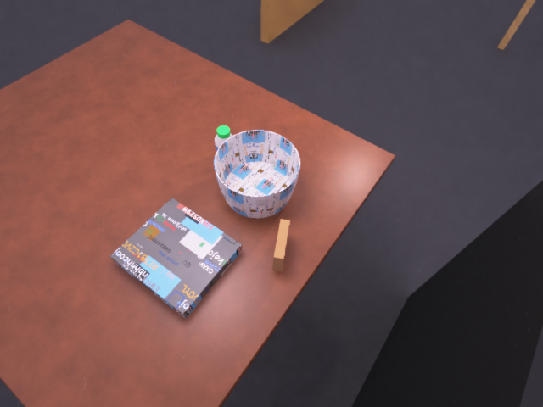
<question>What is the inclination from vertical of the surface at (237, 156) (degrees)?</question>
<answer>8°.</answer>
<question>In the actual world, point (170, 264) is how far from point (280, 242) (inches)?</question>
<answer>8.8 in.</answer>
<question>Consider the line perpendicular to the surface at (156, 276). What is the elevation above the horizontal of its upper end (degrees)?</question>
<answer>90°.</answer>
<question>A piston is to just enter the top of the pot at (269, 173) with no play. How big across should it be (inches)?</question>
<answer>7.1 in.</answer>
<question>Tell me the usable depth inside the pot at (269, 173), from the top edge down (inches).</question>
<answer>3.9 in.</answer>
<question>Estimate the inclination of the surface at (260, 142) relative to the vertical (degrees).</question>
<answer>4°.</answer>
